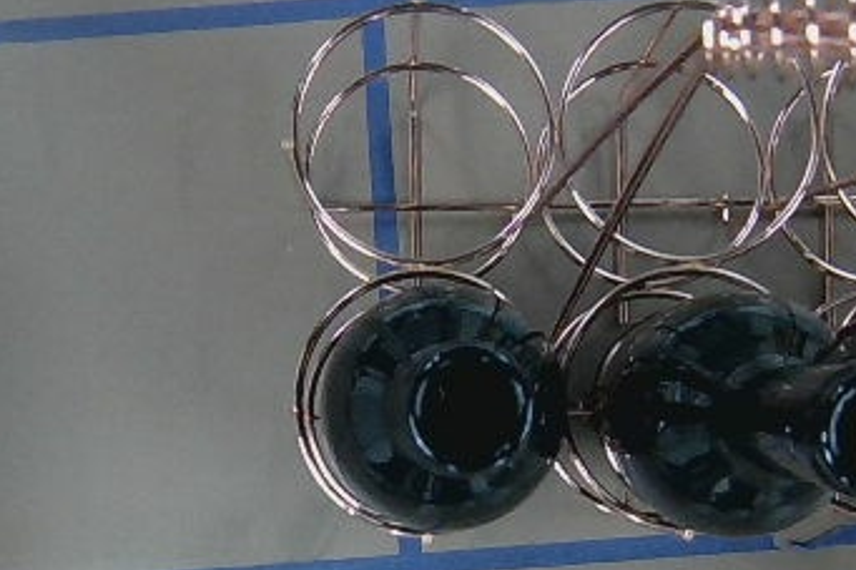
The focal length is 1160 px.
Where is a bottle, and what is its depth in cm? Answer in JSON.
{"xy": [726, 420], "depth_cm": 30.8}
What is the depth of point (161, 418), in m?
0.492
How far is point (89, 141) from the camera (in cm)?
49.3
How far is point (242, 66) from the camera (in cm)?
49.4
